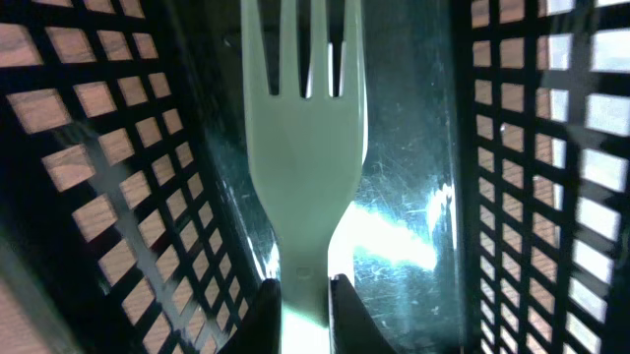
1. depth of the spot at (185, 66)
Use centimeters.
About 12.6 cm.
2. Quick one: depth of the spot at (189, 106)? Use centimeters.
About 13.1 cm from the camera.
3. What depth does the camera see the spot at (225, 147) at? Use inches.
Somewhere near 5.4 in.
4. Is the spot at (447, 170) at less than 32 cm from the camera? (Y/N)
Y
